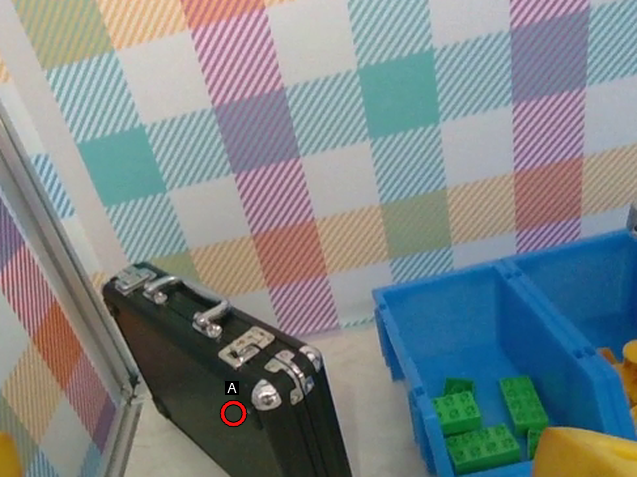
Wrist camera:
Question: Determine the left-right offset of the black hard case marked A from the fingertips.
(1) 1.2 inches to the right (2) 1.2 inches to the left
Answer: (2)

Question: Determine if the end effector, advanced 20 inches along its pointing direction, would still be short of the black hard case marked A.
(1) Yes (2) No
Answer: (2)

